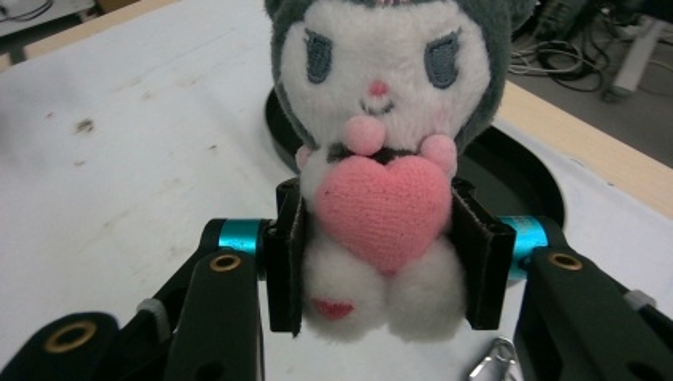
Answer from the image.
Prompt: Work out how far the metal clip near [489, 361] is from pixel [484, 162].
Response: 17.2 centimeters

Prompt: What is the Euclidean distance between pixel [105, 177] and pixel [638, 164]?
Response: 53.6 centimeters

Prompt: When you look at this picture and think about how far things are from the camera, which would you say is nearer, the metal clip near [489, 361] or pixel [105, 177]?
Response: the metal clip near [489, 361]

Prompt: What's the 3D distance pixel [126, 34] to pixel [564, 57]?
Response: 158.7 centimeters

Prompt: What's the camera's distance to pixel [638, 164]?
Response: 34.9 centimeters

